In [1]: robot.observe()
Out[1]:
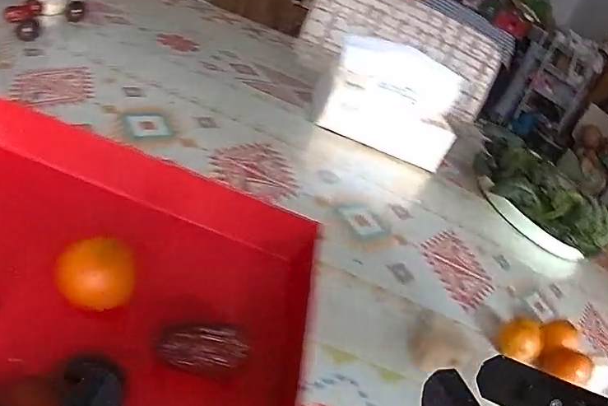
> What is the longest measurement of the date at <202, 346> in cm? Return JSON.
{"estimate_cm": 4.1}
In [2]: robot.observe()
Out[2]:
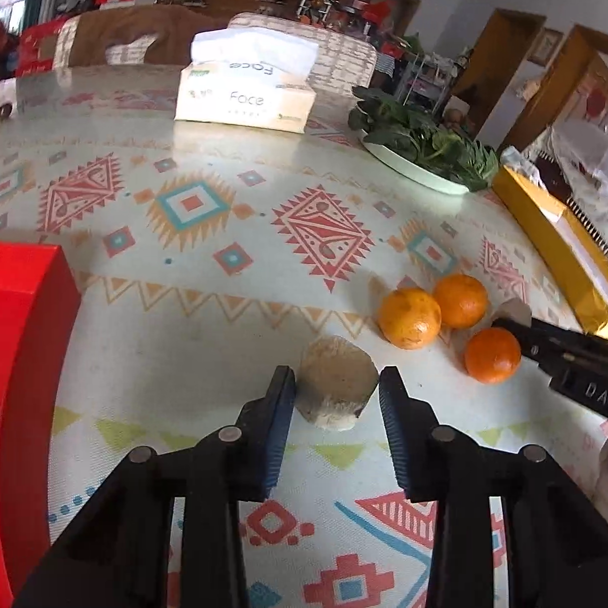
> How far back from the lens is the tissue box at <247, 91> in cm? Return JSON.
{"estimate_cm": 23.8}
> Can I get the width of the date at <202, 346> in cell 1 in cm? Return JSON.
{"estimate_cm": 2.3}
